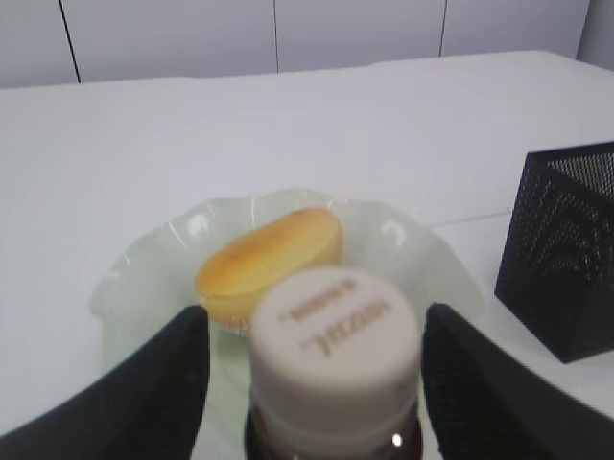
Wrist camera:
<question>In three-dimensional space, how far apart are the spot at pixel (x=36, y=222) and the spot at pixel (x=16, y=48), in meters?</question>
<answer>Around 0.61 meters</answer>
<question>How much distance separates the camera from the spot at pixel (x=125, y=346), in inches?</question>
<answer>Around 10 inches</answer>
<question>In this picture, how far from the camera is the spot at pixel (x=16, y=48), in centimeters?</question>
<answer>Around 88 centimeters</answer>
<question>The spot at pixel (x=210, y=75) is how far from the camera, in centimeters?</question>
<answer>Around 103 centimeters</answer>
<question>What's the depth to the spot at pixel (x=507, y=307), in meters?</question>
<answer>Around 0.33 meters</answer>
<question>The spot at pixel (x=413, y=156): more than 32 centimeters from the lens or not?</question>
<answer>Yep</answer>
